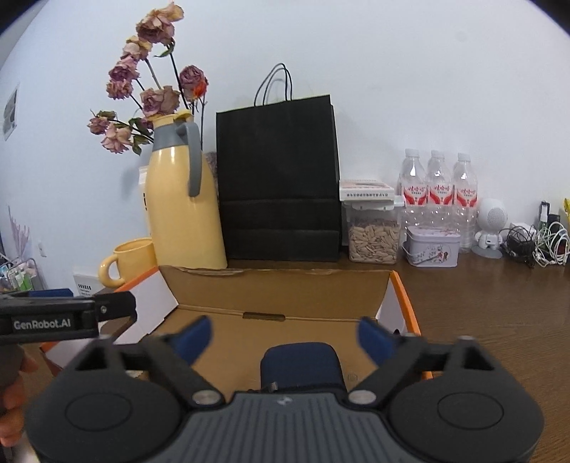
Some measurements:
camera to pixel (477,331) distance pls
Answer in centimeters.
Depth: 26 centimeters.
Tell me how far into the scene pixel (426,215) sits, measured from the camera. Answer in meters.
About 0.50 meters from the camera.
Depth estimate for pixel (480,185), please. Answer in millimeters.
I'd estimate 485 millimeters.
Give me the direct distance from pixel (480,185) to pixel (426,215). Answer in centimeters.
18 centimeters
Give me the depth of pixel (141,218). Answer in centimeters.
Roughly 77 centimeters from the viewpoint.
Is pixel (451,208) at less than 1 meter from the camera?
Yes
